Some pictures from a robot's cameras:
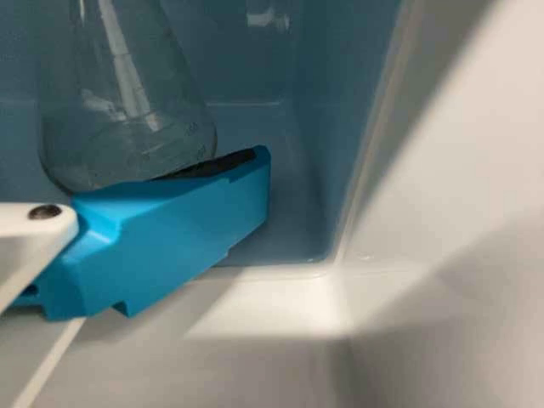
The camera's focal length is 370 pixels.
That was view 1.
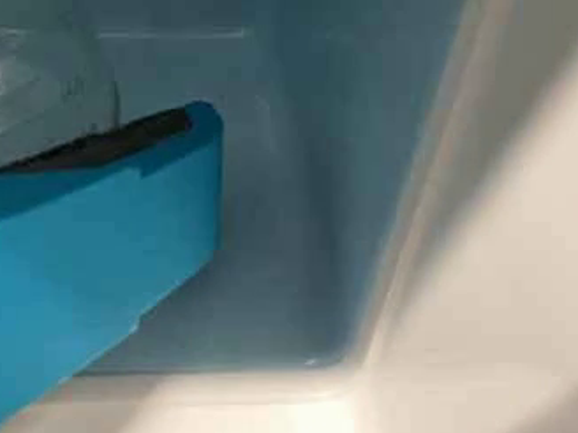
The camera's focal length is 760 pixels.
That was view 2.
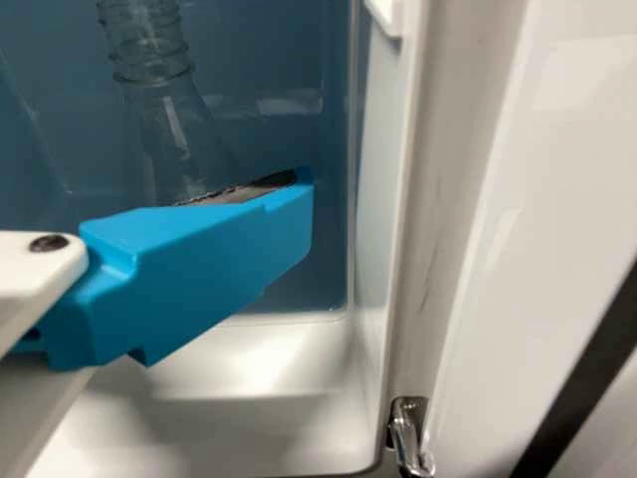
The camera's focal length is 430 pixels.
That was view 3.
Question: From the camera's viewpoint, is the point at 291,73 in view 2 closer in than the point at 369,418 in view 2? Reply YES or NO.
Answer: NO

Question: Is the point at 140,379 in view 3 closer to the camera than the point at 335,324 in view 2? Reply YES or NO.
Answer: NO

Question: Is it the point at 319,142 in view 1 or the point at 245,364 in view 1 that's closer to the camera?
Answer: the point at 245,364 in view 1

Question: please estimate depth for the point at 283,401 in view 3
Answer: 19.2 cm

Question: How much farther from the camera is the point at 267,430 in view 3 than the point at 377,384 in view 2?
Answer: 2.7 cm

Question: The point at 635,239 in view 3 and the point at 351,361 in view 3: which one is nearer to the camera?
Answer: the point at 635,239 in view 3

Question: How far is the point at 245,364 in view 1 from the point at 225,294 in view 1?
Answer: 2.8 cm

